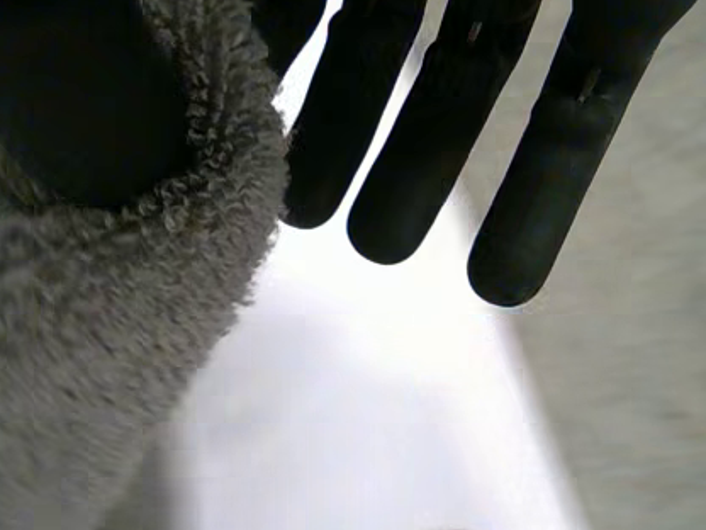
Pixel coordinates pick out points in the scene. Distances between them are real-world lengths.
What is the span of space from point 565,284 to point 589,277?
0.83 inches

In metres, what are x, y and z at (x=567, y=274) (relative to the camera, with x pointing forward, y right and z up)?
(0.593, 0.184, -0.008)

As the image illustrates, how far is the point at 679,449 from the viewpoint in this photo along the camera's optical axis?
55.1 cm

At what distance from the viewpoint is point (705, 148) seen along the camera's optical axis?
20.81 inches

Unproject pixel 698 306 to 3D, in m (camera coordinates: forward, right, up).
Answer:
(0.539, 0.267, -0.033)

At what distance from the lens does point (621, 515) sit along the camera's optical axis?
1.888ft

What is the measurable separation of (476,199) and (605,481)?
0.27m

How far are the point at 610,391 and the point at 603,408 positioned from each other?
0.053 ft

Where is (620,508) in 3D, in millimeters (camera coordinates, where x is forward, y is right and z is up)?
(576, 225, -206)

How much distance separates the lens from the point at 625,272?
56.7cm

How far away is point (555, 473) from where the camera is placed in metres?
0.61

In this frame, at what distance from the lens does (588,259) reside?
1.909ft

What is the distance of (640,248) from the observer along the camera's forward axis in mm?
559

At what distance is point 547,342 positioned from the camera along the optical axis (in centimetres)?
60.8

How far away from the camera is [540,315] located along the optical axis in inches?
24.03
